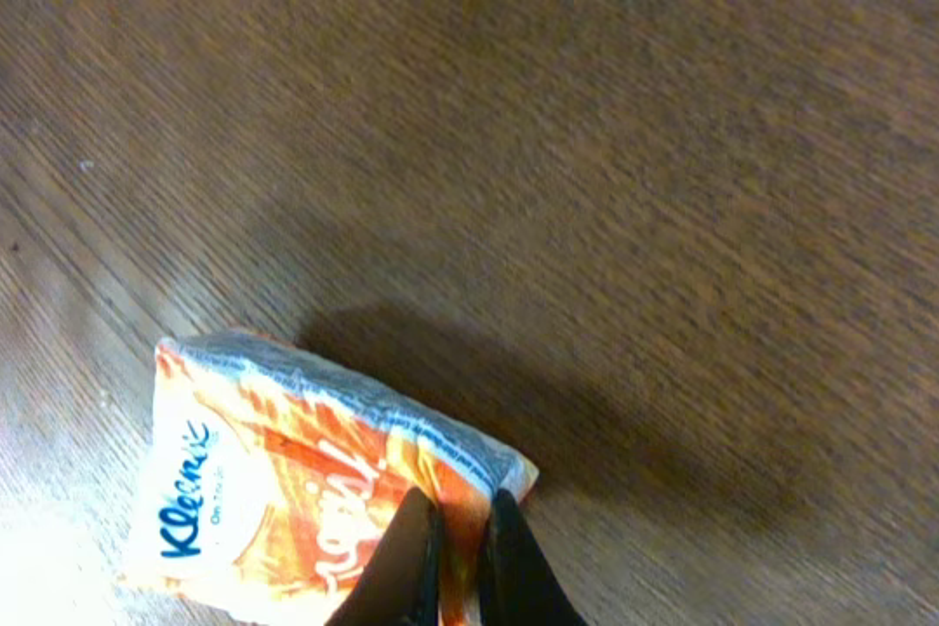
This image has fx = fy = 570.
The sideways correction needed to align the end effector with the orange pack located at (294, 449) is 3.0 cm to the left.
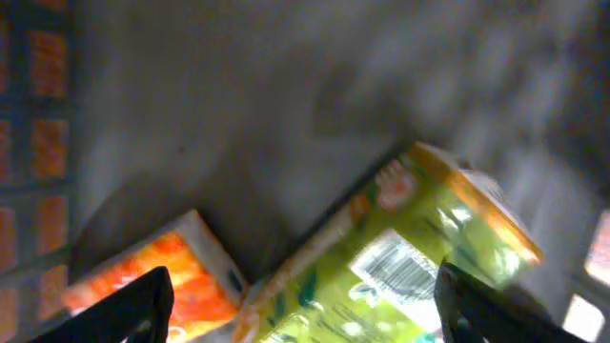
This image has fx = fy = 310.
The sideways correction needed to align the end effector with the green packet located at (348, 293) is 1.5 cm to the right.
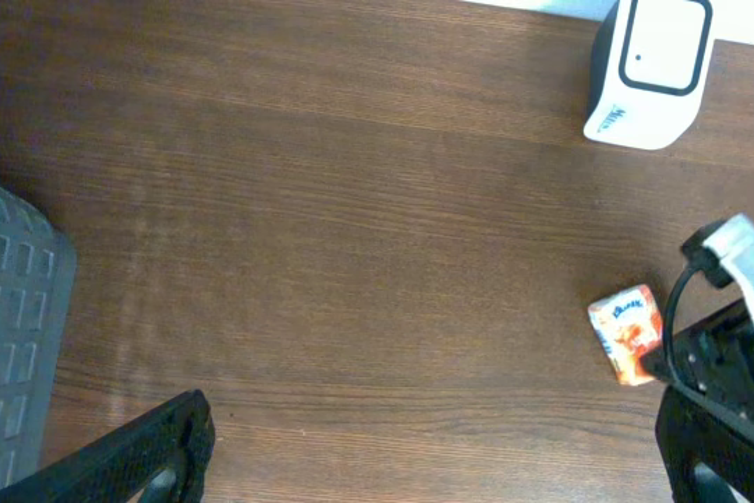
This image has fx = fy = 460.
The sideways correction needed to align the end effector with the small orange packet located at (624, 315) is 16.1 cm to the right.
